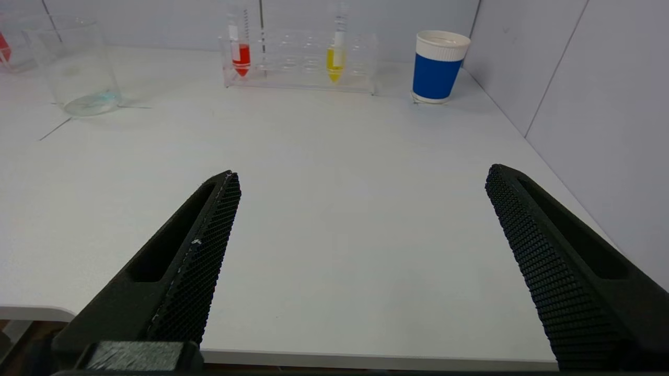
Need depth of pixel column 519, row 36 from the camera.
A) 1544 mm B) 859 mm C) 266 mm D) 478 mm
D
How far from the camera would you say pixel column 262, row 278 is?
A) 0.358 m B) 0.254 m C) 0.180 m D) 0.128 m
B
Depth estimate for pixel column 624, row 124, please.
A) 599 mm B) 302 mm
B
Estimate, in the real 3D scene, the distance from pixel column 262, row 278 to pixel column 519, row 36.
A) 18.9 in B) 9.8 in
A
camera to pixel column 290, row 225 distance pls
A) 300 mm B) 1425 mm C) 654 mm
A
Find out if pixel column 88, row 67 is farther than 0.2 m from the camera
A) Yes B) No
A
